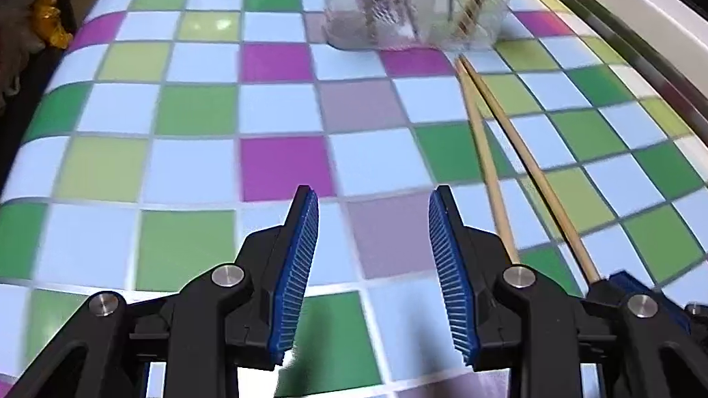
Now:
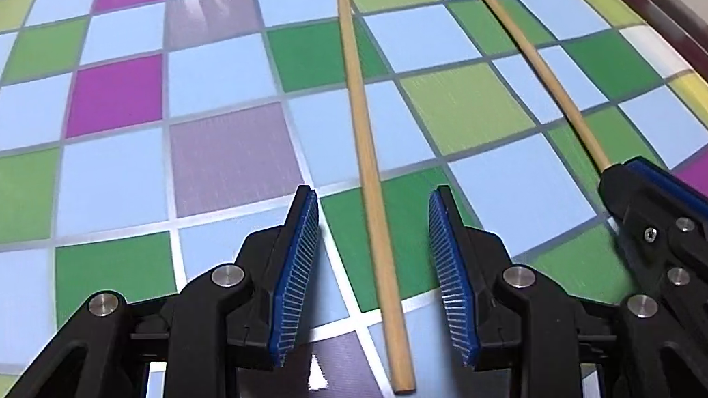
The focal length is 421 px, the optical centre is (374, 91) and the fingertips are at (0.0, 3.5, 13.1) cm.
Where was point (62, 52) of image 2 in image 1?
[217, 116]
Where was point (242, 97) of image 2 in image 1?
[404, 184]
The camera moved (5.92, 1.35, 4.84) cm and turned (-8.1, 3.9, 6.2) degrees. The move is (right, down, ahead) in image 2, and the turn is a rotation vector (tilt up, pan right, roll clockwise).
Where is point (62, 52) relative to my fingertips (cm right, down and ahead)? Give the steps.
Same point in image 1: (217, 116)
Lens distortion: too large to triangulate
Depth by eye ~ 17.7 cm
Right of the camera ~ -16.5 cm
Down from the camera ~ -2.0 cm
Offset = (right, down, depth) - fingertips = (-16.5, -2.0, 17.7) - (0.0, 3.5, 13.1) = (-16.5, -5.5, 4.6) cm
Is that point where the fingertips would close? no
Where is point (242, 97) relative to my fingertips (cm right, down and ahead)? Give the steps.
Same point in image 1: (404, 184)
Lens distortion: small
Corrected for the turn = (404, 184) rotated by (8.1, -3.9, -6.2) degrees = (381, 121)
Shift in x = 381 - 242 = 139 px
Pixels from centre = 381 - 374 = 7 px
Depth = (focal length * move right - pixels from centre * move ahead) / shift = (421 * 5.92 - 7 * 4.84) / 139 = (2492.32 - 33.88) / 139 = 2458.44 / 139 = 17.7 cm
Right of the camera ~ -5.8 cm
Down from the camera ~ 0.3 cm
Offset = (right, down, depth) - fingertips = (-5.8, 0.3, 17.7) - (0.0, 3.5, 13.1) = (-5.8, -3.2, 4.6) cm
Is that point where the fingertips would close? no
